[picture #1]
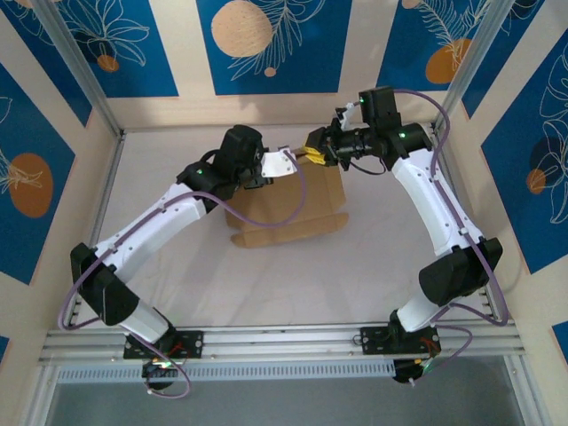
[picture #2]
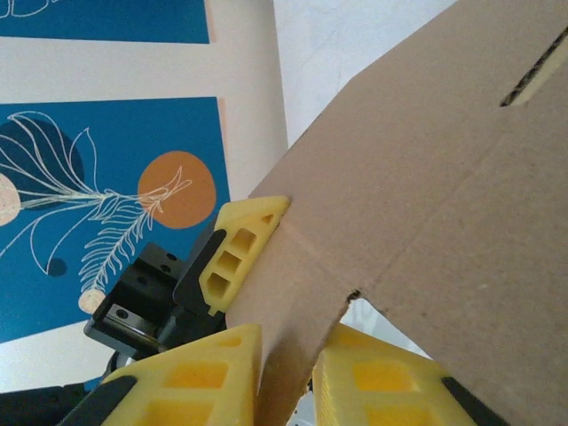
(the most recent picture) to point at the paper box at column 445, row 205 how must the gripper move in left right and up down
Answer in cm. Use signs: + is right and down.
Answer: +3.4, -4.0
